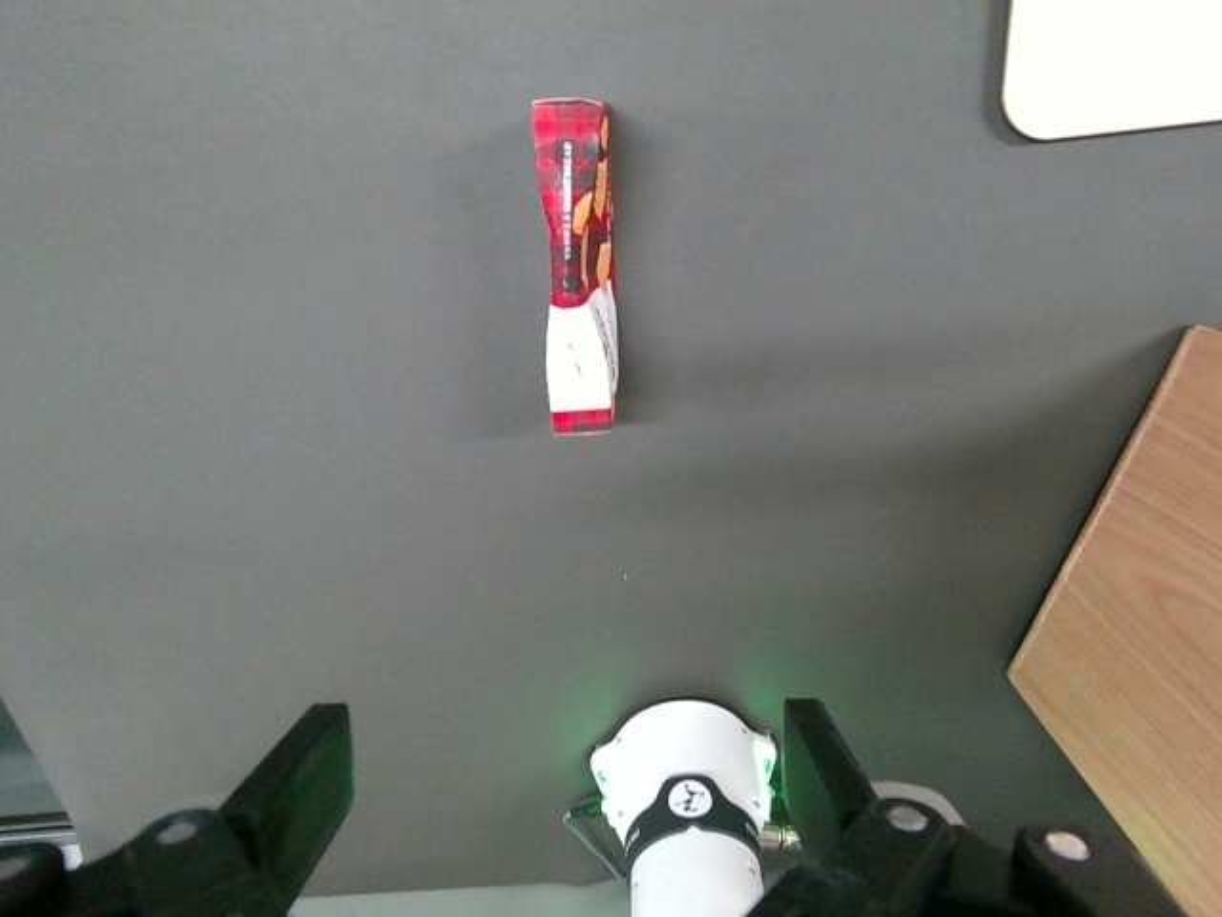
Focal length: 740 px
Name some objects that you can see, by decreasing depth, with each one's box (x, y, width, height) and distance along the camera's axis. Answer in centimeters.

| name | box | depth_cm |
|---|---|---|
| light wooden board | [1010, 329, 212, 588] | 57.9 |
| red snack bar | [533, 99, 86, 335] | 47.8 |

